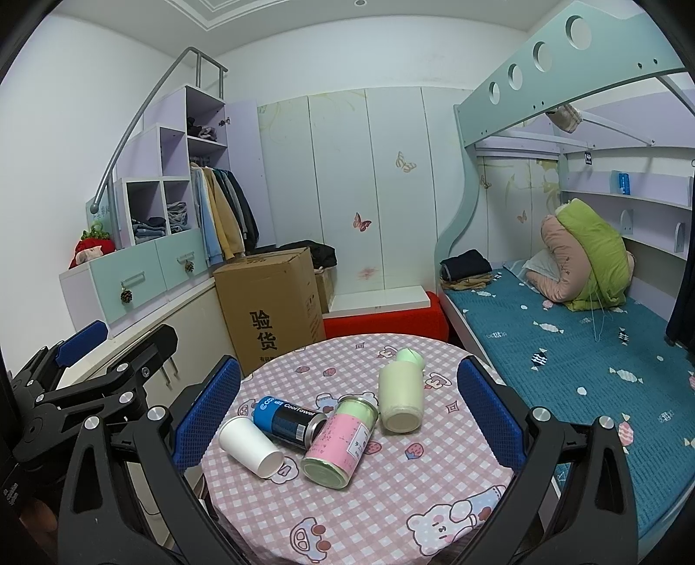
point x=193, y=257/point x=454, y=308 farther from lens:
point x=454, y=308
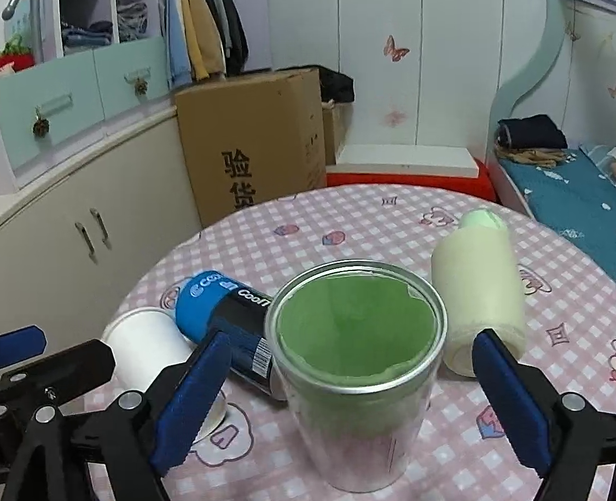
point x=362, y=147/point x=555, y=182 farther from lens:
point x=362, y=147
